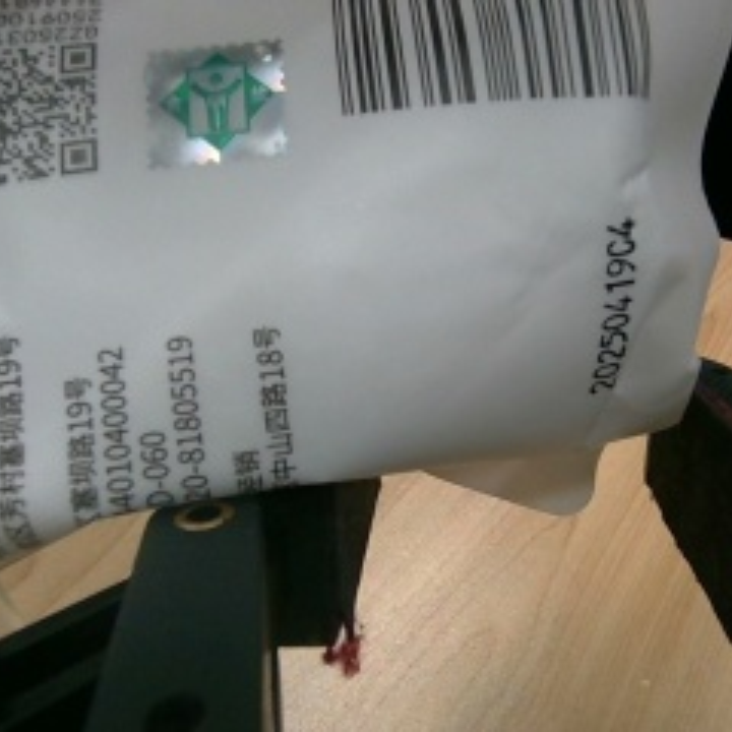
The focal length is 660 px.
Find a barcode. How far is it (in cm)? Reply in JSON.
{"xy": [425, 53], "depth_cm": 5.7}
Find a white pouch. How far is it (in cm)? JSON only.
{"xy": [242, 245], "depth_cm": 5.5}
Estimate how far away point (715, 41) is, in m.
0.062
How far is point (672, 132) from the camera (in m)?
0.062
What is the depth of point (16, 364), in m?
0.054
